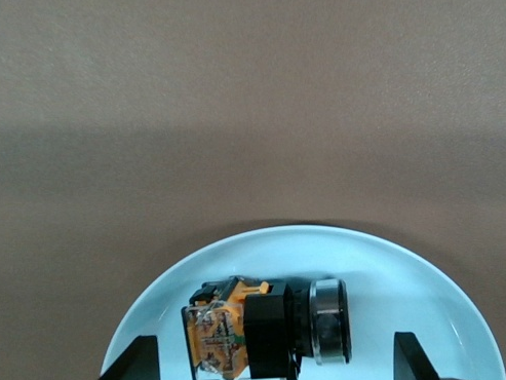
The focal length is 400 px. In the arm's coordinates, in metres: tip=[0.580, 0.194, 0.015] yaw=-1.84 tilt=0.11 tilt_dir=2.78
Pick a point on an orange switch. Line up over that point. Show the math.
Orange switch: at (265, 330)
Going straight down, the gripper lands at: (278, 341)
Error right in the image ≈ -0.004 m
Error up in the image ≈ 0.010 m
Image right, in the arm's axes = (cos(yaw), sin(yaw)) = (cos(-1.84), sin(-1.84)) = (-0.266, -0.964)
Image up, in the arm's axes = (-sin(yaw), cos(yaw)) = (0.964, -0.266)
Move = error right * image right + error up * image up = -0.004 * (-0.266, -0.964) + 0.010 * (0.964, -0.266) = (0.011, 0.001) m
Target = tip + move = (0.580, 0.194) + (0.011, 0.001) = (0.591, 0.195) m
Length of the move = sqrt(0.011^2 + 0.001^2) = 0.011 m
Lined up already (within 0.02 m)? 0.011 < 0.02, so yes
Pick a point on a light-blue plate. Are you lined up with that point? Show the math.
Light-blue plate: at (414, 285)
Going straight down, the gripper lands at: (278, 341)
Error right in the image ≈ 0.060 m
Error up in the image ≈ 0.016 m
Image right, in the arm's axes = (cos(yaw), sin(yaw)) = (cos(-1.84), sin(-1.84)) = (-0.266, -0.964)
Image up, in the arm's axes = (-sin(yaw), cos(yaw)) = (0.964, -0.266)
Move = error right * image right + error up * image up = 0.060 * (-0.266, -0.964) + 0.016 * (0.964, -0.266) = (-0.001, -0.062) m
Target = tip + move = (0.580, 0.194) + (-0.001, -0.062) = (0.579, 0.132) m
Length of the move = sqrt((-0.001)^2 + (-0.062)^2) = 0.062 m
Lined up (within 0.02 m)? 0.062 >= 0.02, so no
